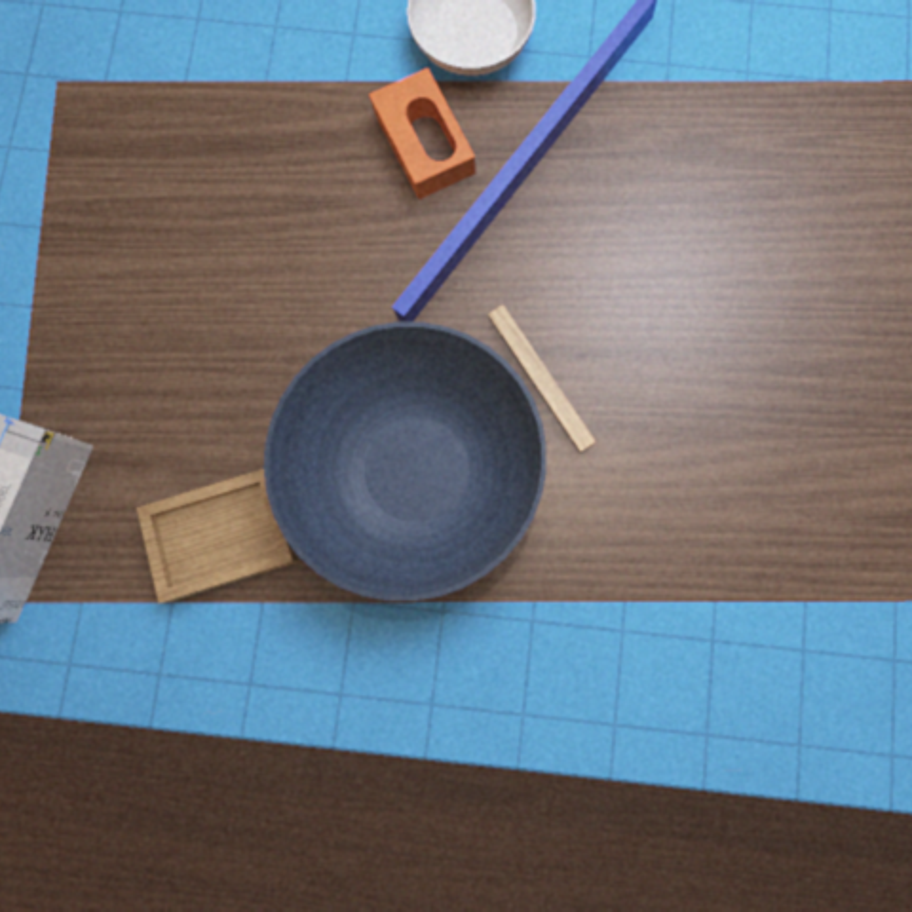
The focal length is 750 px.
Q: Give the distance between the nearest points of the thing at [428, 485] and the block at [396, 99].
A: 11.3 centimeters
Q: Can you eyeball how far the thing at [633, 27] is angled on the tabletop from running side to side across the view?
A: 53°
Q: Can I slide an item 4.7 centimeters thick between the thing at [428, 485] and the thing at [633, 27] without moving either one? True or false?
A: false
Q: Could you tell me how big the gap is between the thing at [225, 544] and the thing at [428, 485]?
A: 2.3 centimeters
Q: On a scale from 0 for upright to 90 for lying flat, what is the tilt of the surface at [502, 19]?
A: 89°
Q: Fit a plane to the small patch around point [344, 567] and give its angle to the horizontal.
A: 64°
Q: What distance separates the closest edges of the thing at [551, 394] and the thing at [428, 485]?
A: 3.4 centimeters
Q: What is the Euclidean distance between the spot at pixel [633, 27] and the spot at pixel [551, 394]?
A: 26.4 centimeters
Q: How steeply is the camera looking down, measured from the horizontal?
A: 79°
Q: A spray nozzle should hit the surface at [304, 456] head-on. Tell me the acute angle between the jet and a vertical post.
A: 55°
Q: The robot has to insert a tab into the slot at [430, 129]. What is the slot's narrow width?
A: 2.2 centimeters
